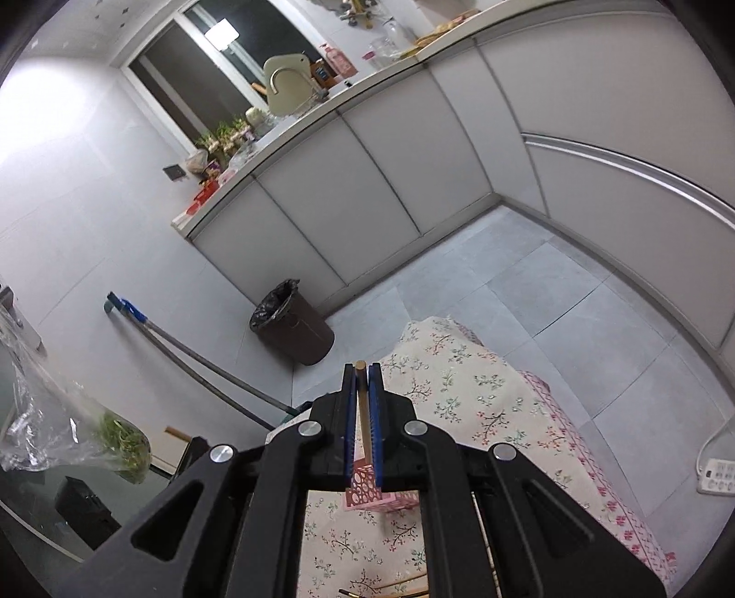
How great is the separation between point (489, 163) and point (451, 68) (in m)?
0.433

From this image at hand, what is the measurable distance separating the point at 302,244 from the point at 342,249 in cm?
16.7

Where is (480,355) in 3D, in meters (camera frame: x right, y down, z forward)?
(0.206, 0.091, 0.463)

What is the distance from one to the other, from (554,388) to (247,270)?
1.208 meters

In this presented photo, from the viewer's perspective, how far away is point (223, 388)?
814 millimetres

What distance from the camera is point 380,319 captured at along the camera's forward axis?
113.9 centimetres

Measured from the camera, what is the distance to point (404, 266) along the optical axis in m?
1.286

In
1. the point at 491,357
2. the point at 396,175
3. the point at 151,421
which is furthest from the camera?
the point at 396,175

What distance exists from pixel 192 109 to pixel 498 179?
5.883ft

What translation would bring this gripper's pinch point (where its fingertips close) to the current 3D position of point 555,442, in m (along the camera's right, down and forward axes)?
(0.259, 0.151, 0.153)

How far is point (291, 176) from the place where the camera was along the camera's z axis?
3.220 feet

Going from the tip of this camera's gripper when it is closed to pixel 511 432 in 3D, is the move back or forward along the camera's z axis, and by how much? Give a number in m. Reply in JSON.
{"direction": "forward", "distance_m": 0.209}

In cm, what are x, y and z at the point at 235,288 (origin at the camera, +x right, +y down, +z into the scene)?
(-58.0, -6.8, 119.6)

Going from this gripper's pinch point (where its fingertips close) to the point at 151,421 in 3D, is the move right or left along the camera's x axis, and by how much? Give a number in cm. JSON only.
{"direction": "left", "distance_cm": 52.4}

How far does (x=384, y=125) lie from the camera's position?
3.015 ft

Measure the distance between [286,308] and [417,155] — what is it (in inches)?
30.95

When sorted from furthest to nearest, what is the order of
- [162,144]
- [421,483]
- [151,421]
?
[162,144] → [151,421] → [421,483]

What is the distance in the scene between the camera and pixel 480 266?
39.26 inches

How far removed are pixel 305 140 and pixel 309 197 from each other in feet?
0.761

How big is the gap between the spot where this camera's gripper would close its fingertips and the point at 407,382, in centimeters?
40.0

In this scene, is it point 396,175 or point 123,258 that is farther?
point 396,175

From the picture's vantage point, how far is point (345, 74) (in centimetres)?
118.2

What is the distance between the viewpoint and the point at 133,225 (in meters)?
0.752

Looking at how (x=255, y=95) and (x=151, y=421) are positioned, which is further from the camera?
(x=255, y=95)

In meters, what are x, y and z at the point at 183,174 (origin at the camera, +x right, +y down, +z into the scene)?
(-0.986, -0.708, 1.207)

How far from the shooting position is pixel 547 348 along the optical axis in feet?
2.077

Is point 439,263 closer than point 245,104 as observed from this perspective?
Yes
